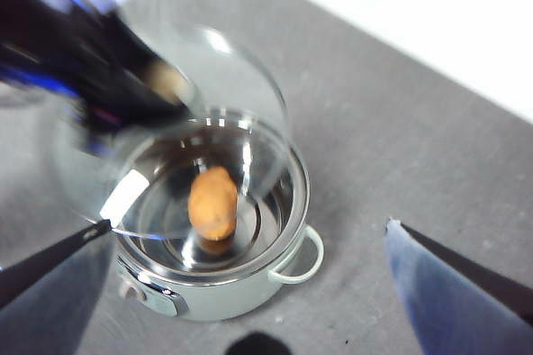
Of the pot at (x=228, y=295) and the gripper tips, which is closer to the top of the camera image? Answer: The gripper tips.
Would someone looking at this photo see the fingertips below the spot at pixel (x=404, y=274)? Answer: No.
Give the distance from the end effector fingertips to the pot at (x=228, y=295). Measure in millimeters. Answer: 323 millimeters.
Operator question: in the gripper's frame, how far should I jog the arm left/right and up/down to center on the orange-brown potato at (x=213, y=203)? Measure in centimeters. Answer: Left by 4.5 centimeters / down by 16.5 centimeters.
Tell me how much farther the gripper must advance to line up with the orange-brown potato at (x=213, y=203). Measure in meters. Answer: 0.319 meters.
